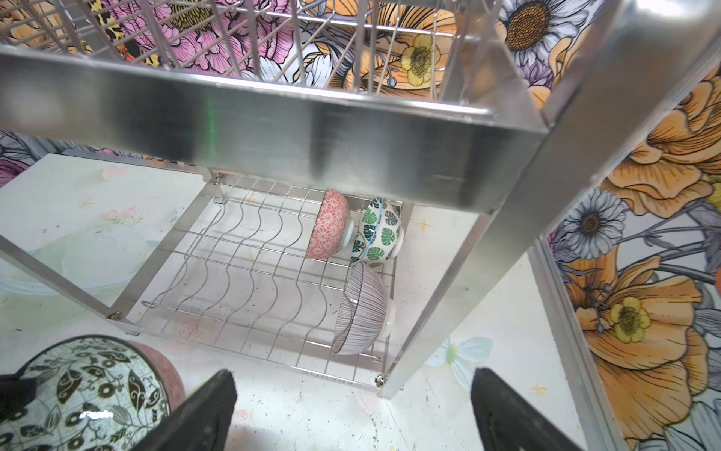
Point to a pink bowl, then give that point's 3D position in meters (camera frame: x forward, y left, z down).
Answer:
(329,224), at (0.361, 0.034, -0.018)

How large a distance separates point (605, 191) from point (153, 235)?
839 mm

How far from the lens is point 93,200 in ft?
1.739

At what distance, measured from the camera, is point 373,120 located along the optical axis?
0.071 m

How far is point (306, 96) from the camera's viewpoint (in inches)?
2.75

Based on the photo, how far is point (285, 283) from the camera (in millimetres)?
435

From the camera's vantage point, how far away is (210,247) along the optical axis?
47.2 centimetres

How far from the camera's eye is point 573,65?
0.199 ft

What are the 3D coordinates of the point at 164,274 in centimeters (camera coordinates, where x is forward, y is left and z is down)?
(43.6, 32.7, 5.8)

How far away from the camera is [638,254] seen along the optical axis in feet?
1.255

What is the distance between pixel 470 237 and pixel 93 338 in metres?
0.238

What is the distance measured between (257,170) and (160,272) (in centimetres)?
46.6

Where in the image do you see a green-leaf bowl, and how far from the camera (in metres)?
[380, 230], 0.345 metres

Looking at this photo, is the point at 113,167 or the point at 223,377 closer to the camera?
the point at 223,377

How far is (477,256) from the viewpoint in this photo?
0.349ft

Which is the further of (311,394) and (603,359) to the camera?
(603,359)

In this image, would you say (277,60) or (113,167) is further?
(113,167)

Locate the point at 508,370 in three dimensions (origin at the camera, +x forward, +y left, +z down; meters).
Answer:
(0.372, -0.230, 0.181)

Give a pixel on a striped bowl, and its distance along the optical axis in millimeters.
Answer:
(363, 308), 277 millimeters

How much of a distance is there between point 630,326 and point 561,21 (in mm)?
424
